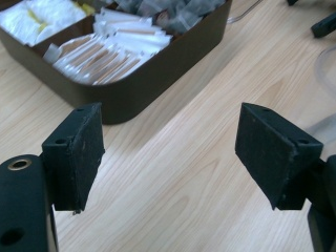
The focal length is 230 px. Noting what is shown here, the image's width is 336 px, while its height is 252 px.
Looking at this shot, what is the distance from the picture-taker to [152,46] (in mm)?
248

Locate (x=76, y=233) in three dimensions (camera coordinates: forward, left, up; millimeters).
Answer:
(189, 79, -92)

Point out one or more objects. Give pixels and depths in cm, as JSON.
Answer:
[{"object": "brown compartment box", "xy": [142, 79], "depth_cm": 22.6}]

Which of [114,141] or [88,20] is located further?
[88,20]

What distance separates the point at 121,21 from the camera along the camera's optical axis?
27.1cm

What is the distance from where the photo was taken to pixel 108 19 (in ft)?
0.909

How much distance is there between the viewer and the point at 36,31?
0.944ft

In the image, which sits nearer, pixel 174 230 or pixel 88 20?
pixel 174 230

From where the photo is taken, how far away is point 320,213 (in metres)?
0.071

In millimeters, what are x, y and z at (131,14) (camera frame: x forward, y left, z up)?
(280, 45, 139)

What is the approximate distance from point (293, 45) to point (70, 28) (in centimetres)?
30.5

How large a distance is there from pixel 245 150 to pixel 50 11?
0.331 m

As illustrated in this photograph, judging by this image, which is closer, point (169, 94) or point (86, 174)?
point (86, 174)

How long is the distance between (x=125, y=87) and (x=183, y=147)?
8.5 centimetres

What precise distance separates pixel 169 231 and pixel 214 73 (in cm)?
20.1

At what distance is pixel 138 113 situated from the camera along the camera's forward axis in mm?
258

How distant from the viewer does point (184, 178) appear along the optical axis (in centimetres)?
21.9

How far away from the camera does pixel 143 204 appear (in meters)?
0.205
